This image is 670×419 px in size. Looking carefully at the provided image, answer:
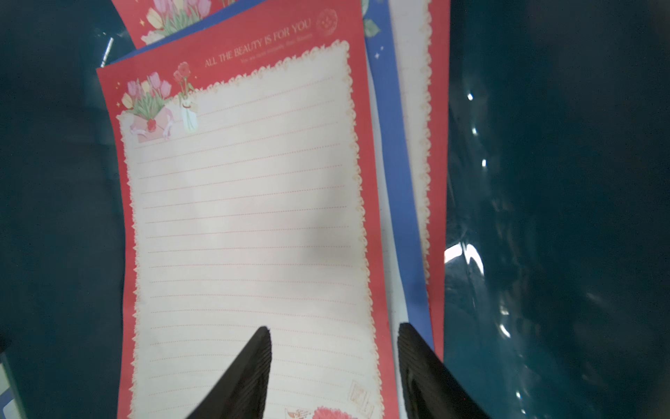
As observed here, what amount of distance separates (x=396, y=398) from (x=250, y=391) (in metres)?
0.078

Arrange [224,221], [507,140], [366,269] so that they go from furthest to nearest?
[224,221] > [366,269] > [507,140]

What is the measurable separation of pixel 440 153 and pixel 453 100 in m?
0.019

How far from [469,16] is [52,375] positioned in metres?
0.253

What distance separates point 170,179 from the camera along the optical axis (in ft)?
0.467

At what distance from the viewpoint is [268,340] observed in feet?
0.300

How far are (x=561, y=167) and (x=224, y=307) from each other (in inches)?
6.86

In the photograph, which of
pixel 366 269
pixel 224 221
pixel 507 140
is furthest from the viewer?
pixel 224 221

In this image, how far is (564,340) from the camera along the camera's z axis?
90mm

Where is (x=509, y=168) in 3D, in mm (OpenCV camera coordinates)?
(68, -13, 90)

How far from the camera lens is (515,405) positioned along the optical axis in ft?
0.329

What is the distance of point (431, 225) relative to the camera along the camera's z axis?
0.332ft

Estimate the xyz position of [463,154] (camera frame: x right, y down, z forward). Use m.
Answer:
(0.053, -0.019, 0.094)

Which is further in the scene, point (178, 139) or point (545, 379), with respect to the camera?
point (178, 139)

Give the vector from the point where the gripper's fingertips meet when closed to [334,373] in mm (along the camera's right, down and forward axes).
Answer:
(1, 32, 28)

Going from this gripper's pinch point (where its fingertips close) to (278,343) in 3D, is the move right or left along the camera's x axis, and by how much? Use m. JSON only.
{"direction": "left", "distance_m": 0.031}

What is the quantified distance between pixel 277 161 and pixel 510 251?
4.29 inches

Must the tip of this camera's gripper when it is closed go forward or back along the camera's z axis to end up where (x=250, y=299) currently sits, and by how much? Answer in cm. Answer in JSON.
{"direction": "forward", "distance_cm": 4.0}

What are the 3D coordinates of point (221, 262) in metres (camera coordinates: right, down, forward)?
(-0.065, 0.031, 0.139)

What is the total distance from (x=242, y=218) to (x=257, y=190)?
0.059ft

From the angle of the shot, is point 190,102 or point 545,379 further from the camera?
point 190,102

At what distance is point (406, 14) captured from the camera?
0.305ft

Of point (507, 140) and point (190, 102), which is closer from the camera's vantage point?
point (507, 140)

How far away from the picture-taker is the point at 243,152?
0.125 metres

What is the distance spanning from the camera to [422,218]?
101 mm

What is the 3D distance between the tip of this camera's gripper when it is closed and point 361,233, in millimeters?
43

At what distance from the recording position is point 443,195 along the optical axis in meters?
0.097
